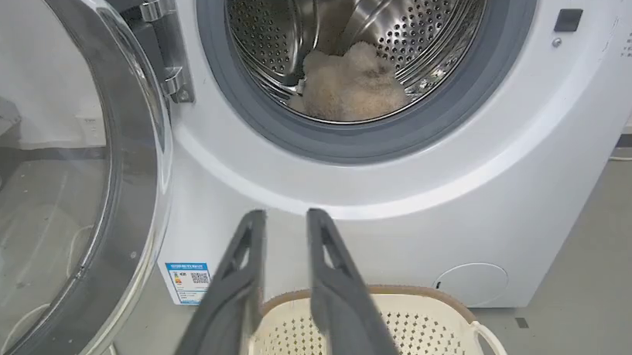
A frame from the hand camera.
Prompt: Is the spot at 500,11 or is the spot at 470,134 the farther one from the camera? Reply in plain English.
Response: The spot at 470,134 is deeper.

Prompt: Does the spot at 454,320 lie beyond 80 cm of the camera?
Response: No.

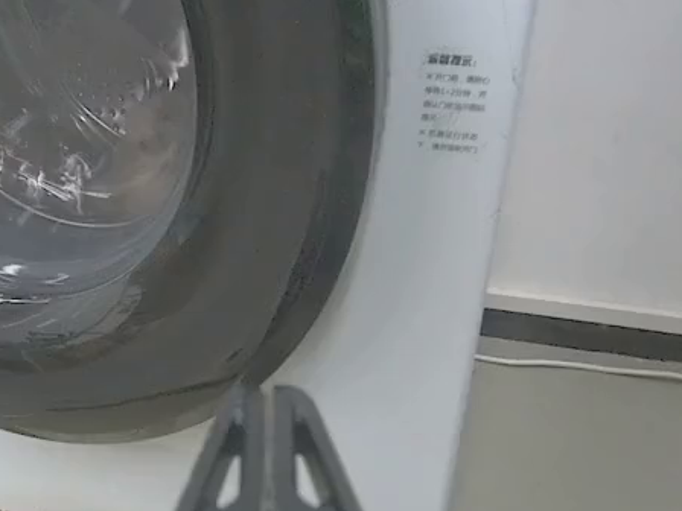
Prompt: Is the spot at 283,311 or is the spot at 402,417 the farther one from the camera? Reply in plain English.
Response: The spot at 402,417 is deeper.

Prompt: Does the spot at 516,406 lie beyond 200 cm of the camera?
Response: No.

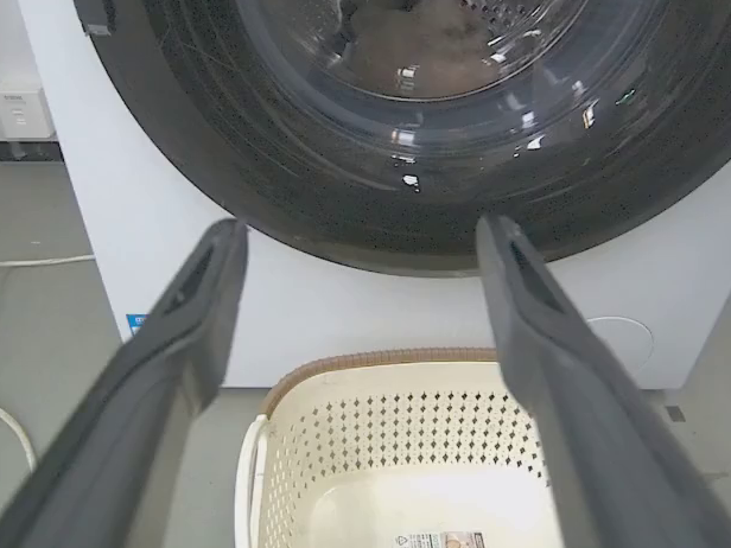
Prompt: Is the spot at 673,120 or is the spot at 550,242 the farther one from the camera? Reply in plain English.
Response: The spot at 550,242 is deeper.

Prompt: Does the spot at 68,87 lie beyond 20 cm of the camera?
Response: Yes.

